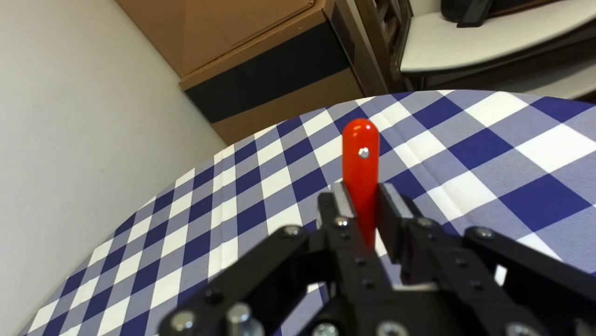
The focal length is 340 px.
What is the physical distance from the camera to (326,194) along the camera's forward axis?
0.531 feet

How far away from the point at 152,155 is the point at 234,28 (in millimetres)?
440

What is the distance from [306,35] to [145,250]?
0.697m

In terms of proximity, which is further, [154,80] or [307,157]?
[154,80]

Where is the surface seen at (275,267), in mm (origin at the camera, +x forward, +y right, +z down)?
(100, -7, 29)

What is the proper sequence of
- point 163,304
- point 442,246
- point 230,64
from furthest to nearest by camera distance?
point 230,64, point 163,304, point 442,246

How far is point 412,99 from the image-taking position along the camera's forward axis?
44.3 centimetres

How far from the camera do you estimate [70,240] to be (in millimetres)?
703

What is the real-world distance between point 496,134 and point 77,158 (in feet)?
2.676

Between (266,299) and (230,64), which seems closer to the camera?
(266,299)

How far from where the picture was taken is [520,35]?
68.7 centimetres

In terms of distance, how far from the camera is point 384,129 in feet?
1.406

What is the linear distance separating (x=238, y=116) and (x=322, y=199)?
1078mm

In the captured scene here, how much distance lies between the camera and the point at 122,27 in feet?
3.323

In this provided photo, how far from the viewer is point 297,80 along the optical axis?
104.9 cm

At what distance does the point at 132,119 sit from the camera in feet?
3.082

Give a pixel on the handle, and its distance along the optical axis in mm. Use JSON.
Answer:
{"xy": [361, 154], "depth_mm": 160}

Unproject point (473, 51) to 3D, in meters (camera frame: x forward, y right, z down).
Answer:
(0.728, 0.375, -0.248)
